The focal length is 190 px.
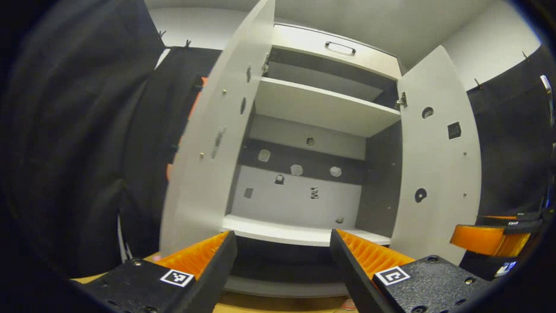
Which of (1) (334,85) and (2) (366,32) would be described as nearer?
(1) (334,85)

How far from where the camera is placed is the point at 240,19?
1.63 meters

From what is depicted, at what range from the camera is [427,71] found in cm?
34.6

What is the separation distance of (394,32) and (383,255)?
2.37 meters

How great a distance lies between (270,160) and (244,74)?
0.45 meters

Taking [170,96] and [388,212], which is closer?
[388,212]

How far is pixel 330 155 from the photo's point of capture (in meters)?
0.72

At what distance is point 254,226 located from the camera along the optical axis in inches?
19.20

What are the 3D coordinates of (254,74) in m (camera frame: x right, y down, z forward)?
(-0.052, -0.202, 0.376)

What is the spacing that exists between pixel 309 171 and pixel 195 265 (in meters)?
0.64

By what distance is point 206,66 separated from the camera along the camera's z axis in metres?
0.87

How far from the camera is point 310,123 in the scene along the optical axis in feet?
2.35

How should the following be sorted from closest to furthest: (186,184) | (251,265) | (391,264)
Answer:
1. (391,264)
2. (186,184)
3. (251,265)

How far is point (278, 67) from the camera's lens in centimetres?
62.6

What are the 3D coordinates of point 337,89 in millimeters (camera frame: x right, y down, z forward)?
(238, -297, 680)

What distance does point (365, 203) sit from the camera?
0.65m

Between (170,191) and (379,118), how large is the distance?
2.004 ft
